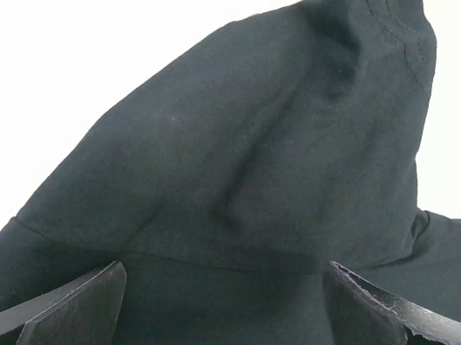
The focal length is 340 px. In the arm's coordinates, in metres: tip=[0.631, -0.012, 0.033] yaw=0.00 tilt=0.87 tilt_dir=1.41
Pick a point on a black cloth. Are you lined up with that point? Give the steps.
Black cloth: at (254, 165)
Spot straight below the gripper: (220, 267)
Gap right in the image ≈ 0.014 m
Gap up in the image ≈ 0.044 m
Image right, in the arm's axes = (cos(yaw), sin(yaw)) = (cos(0.00), sin(0.00)) = (1.000, 0.000)
Image up, in the arm's axes = (-sin(yaw), cos(yaw)) = (0.000, 1.000)
Move = gap right · image right + gap up · image up = 0.014 · (1.000, 0.000) + 0.044 · (0.000, 1.000) = (0.014, 0.044) m
Goal = tip + move = (0.631, -0.012) + (0.014, 0.044) = (0.645, 0.032) m
Distance to move = √(0.014² + 0.044²) = 0.046 m
Lined up (within 0.02 m)? 0.046 ≥ 0.02, so no
